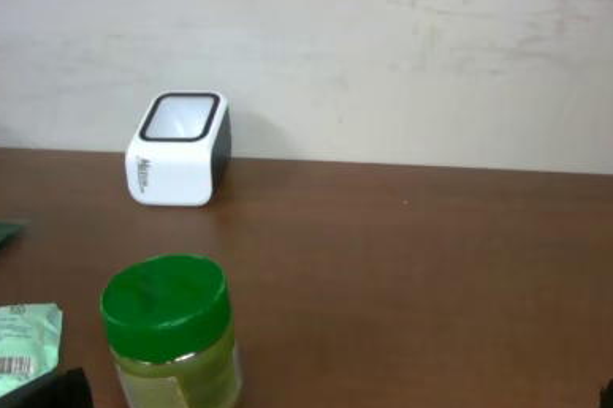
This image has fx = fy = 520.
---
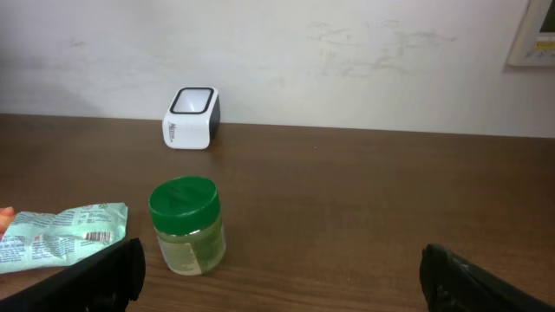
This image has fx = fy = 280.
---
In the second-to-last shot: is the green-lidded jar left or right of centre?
left
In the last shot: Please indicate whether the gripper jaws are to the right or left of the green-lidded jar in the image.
right
